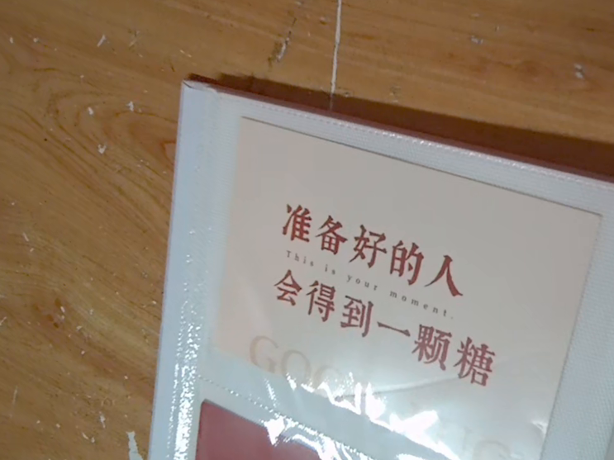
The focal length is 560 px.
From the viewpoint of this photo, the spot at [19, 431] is 36.6 centimeters away.
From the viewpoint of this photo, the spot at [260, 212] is 23.9 centimeters away.
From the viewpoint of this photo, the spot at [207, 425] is 26.9 centimeters away.
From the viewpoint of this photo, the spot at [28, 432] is 36.1 centimeters away.
